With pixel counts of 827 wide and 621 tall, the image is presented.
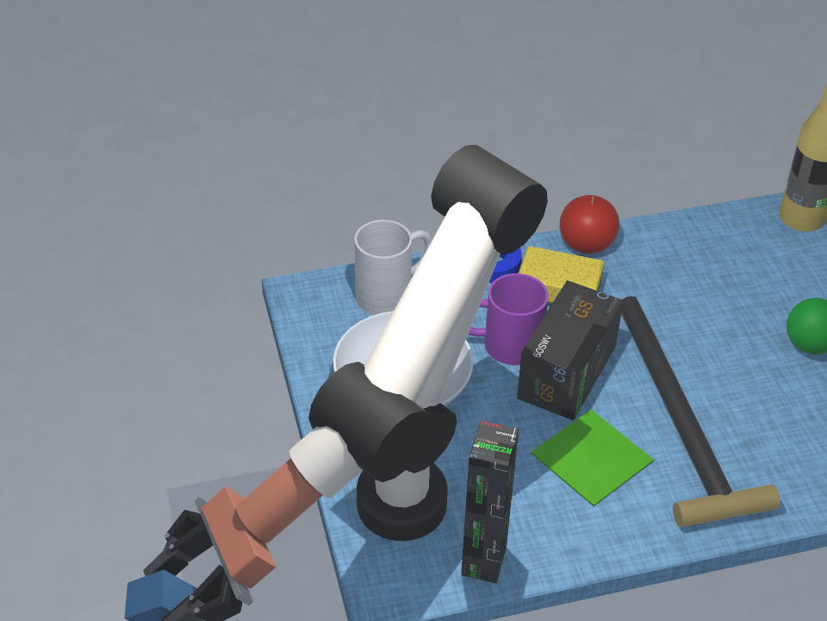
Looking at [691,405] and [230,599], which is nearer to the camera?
[230,599]

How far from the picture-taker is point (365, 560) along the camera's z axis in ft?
4.743

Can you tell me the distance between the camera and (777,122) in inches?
137.22

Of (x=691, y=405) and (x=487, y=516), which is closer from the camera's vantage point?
(x=487, y=516)

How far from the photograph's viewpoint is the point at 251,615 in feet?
8.071

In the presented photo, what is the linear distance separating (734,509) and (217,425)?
148.2 centimetres

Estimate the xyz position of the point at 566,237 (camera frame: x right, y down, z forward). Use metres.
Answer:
(0.192, -0.091, 1.754)

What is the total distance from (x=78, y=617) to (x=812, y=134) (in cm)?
150.3

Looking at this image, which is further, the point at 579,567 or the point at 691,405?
the point at 691,405

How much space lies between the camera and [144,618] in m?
1.229

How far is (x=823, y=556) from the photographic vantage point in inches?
101.01

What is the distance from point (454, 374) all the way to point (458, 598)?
0.959ft

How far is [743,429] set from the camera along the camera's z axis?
1.577 m

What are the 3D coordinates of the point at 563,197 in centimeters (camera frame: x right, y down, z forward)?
(35.1, -26.5, 327.2)

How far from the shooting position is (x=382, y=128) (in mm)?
3445

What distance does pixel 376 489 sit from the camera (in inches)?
57.74

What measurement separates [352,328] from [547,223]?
1.638 m
